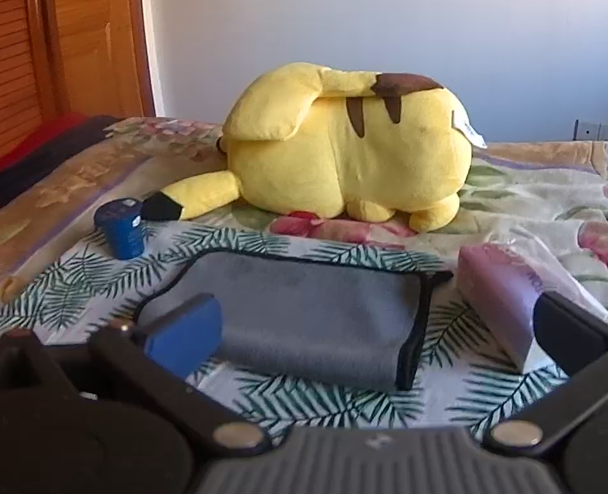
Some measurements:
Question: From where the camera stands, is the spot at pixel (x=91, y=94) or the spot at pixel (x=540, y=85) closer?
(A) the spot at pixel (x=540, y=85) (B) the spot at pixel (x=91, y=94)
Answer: A

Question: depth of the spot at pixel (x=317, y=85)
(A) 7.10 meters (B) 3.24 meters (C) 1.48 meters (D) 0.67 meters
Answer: D

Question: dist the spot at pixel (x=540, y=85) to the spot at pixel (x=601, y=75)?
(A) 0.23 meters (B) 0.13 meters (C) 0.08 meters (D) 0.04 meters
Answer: A

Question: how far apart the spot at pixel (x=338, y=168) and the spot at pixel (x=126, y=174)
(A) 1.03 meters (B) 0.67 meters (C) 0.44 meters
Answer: C

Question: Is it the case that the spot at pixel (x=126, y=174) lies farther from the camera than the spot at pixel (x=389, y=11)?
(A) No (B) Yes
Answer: A

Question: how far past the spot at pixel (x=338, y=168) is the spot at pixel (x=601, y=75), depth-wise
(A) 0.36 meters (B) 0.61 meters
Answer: B

